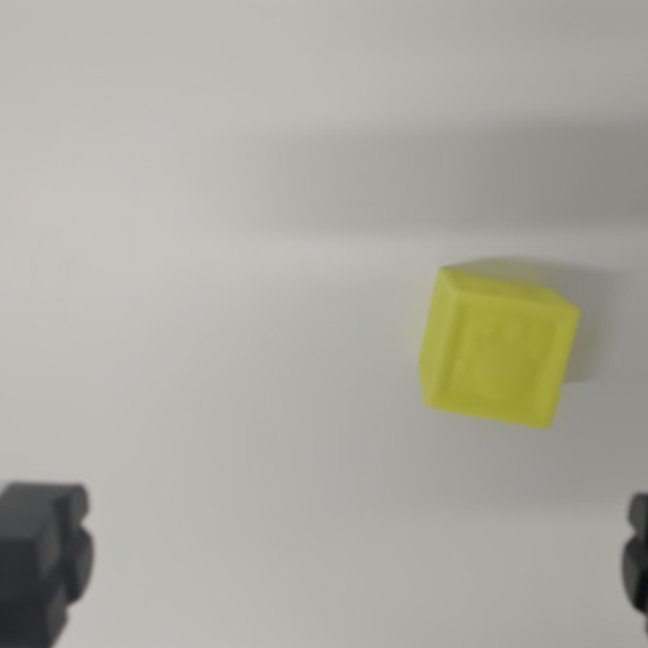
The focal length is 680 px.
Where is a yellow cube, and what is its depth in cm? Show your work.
Position in the image: (498, 336)
Endpoints: (483, 416), (511, 283)
Size in pixels = √((511 - 483)² + (416 - 283)²) = 136 px
Physical size ≈ 6.2 cm
Distance = focal length × physical size / size in pixels = 680 × 6.2 / 136 = 31.0 cm
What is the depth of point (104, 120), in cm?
31.5
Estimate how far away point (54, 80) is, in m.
0.311
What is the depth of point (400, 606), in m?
0.383
